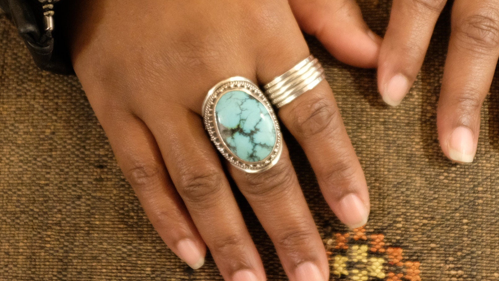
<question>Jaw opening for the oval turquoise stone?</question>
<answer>Roughly 21 millimeters</answer>
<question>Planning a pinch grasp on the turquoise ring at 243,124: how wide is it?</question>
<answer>Roughly 27 millimeters</answer>
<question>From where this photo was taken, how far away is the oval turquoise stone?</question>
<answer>Roughly 283 millimeters</answer>
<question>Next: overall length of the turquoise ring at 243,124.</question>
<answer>Roughly 38 millimeters</answer>
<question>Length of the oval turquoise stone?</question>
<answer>Roughly 30 millimeters</answer>
